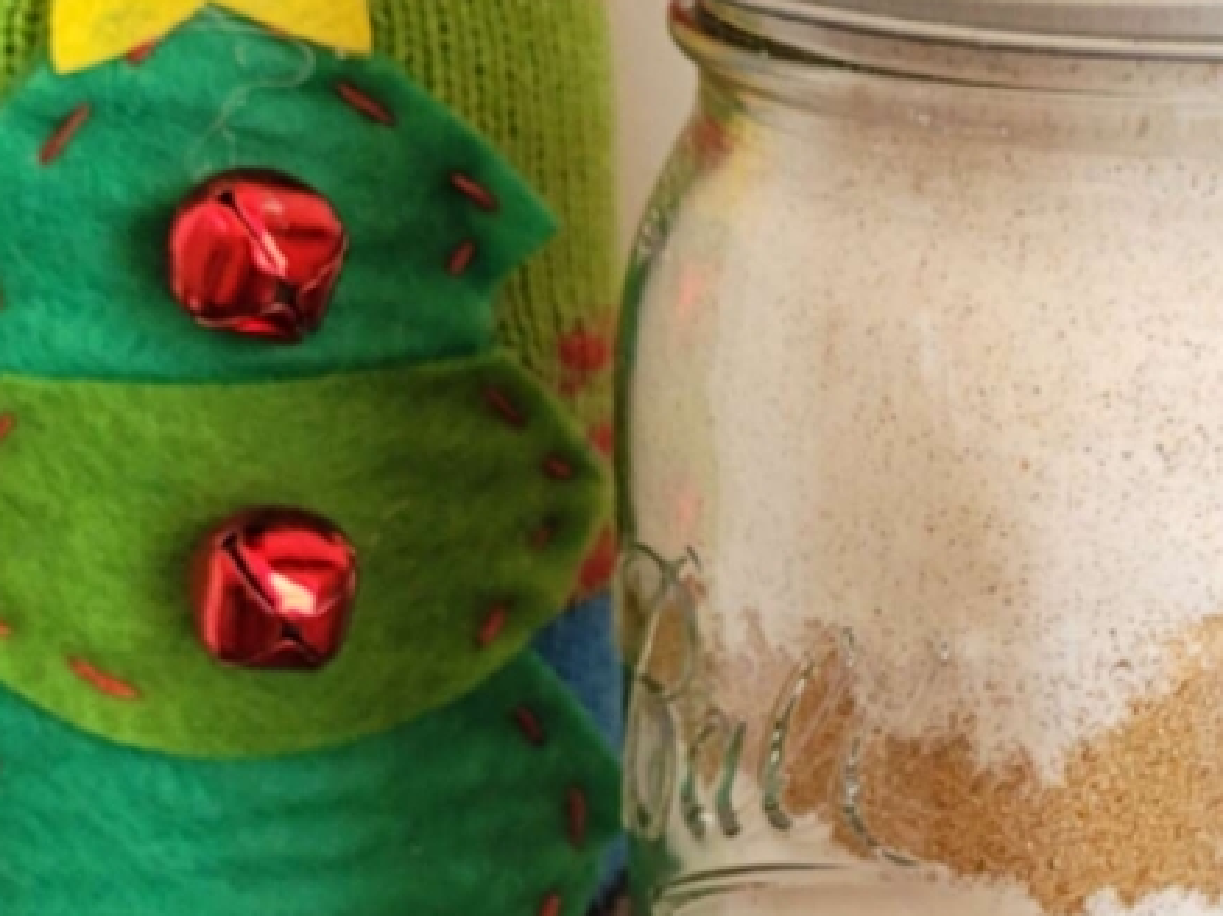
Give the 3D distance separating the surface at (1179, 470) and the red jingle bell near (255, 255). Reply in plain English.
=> Between the surface at (1179, 470) and the red jingle bell near (255, 255), the distance is 3.3 inches.
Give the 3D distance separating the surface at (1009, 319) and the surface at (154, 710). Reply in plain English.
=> Between the surface at (1009, 319) and the surface at (154, 710), the distance is 3.5 inches.
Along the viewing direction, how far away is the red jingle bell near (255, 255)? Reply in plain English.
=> The red jingle bell near (255, 255) appears at a camera distance of 11.9 inches.
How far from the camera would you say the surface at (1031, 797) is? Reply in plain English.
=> Measured from the camera, the surface at (1031, 797) is 11.2 inches away.
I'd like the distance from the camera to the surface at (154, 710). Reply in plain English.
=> Relative to the camera, the surface at (154, 710) sits at a depth of 12.4 inches.
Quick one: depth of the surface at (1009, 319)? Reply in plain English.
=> The depth of the surface at (1009, 319) is 10.9 inches.
